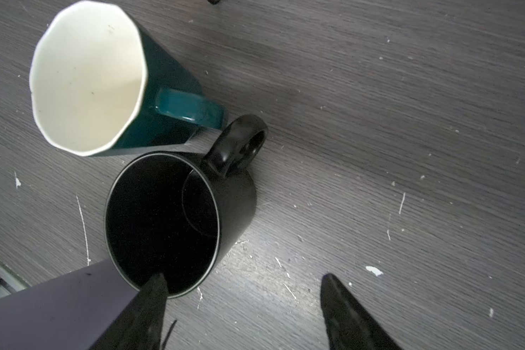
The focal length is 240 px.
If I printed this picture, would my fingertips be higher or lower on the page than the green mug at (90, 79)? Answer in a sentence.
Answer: In the picture, the fingertips appear lower than the green mug at (90, 79).
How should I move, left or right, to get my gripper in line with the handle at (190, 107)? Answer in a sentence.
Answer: Relative to the end effector, the handle at (190, 107) falls on the left.
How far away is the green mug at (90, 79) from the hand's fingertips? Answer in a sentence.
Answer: The distance from the fingertips to the green mug is 17.0cm.
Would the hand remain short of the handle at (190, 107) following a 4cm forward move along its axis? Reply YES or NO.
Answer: YES
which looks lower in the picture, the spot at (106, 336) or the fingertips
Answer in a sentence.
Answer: In the picture, the spot at (106, 336) appears lower than the fingertips.
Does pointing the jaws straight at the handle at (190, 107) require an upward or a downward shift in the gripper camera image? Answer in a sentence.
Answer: In the wrist camera frame, the gripper points at the handle at (190, 107) by going up.
